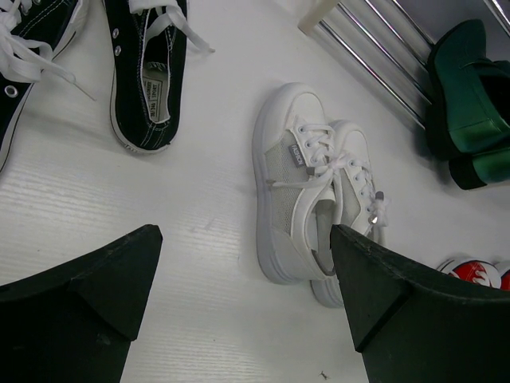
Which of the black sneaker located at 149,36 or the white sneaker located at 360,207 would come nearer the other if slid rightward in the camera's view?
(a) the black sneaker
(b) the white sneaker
(a) the black sneaker
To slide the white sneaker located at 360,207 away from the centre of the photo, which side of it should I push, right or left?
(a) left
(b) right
(a) left
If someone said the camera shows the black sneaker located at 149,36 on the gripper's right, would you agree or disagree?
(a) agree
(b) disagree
(b) disagree
